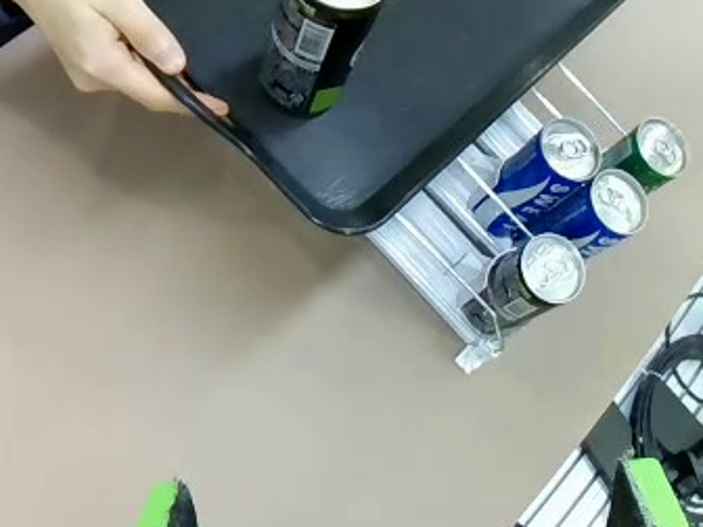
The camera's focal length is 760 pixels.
Q1. From the point of view of a person staring straight into this camera, is the Pepsi can seen at (601,216) toward their left or right?
A1. left

Q2. Would lifting the Pepsi can seen at (601,216) straight up in the picture leave it on the right side of the image?
A2. yes

